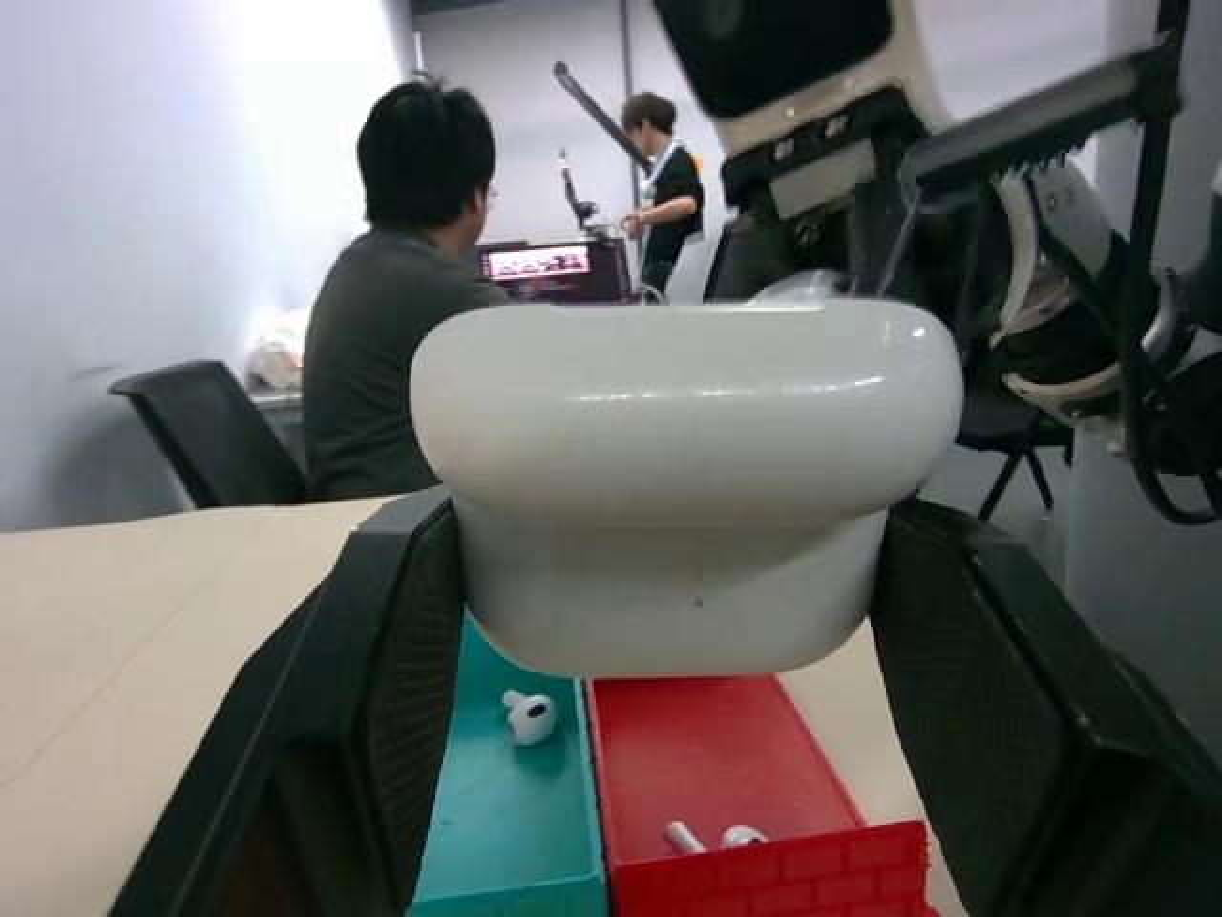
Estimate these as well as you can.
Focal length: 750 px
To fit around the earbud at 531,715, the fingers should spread 2.0 cm.
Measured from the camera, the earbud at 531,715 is 32.4 cm away.
